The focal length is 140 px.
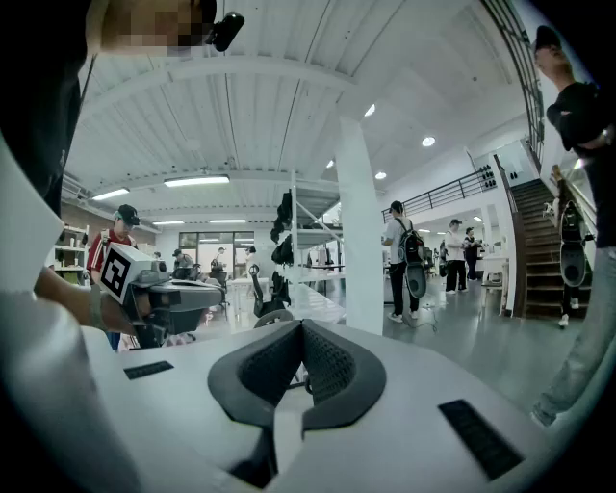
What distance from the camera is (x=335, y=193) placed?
1425 mm

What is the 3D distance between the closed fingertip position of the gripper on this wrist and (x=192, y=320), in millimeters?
181

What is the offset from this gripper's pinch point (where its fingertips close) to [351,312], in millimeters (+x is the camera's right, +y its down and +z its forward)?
(391, 498, 1036)

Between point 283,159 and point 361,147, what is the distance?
1381 millimetres

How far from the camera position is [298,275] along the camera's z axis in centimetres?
115.7

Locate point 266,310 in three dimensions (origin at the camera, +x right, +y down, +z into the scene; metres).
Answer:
(-0.554, 0.875, 1.886)

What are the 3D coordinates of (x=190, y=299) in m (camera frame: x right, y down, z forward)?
(-0.148, 0.067, 0.151)

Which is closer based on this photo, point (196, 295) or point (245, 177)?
point (196, 295)

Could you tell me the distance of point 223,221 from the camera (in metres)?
3.87

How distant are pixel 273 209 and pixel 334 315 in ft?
11.19

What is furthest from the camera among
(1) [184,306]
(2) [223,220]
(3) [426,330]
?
(2) [223,220]

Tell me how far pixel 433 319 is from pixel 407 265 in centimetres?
91.6

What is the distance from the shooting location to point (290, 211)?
1219 millimetres

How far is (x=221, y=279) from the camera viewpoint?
3.34 m

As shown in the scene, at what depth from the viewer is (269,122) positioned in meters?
1.44

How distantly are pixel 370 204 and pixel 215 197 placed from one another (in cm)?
347.2

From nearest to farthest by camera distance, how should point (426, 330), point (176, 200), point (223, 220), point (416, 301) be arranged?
1. point (426, 330)
2. point (416, 301)
3. point (176, 200)
4. point (223, 220)

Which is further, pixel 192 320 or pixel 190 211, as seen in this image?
pixel 190 211

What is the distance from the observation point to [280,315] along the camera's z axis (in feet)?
4.49

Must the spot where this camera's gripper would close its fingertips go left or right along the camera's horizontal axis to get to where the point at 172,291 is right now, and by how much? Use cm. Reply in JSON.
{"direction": "left", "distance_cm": 16.0}

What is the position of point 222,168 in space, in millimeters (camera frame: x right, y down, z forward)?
(-1444, -1355, 2150)

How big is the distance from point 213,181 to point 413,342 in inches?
129.55

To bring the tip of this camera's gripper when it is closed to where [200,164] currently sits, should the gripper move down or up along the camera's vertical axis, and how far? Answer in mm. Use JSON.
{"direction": "up", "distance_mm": 1426}

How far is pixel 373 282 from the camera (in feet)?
3.61

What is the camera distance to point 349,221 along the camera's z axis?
117.2 cm

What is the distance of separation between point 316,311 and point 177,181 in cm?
257.8
